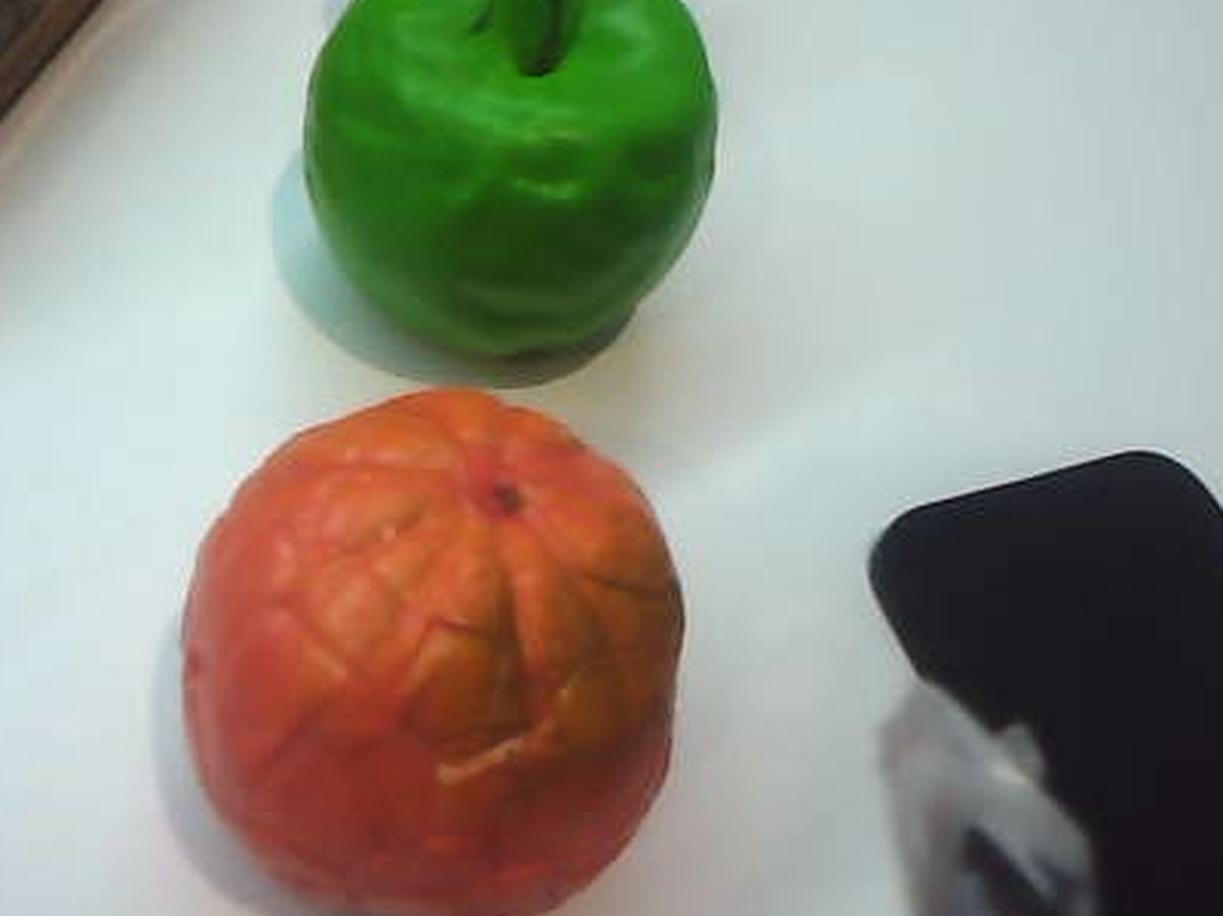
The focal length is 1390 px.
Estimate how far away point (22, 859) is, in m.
0.206
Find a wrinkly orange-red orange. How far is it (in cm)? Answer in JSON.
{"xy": [433, 617], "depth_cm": 16.9}
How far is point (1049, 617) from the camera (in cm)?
26.2
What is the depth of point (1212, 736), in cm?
25.3
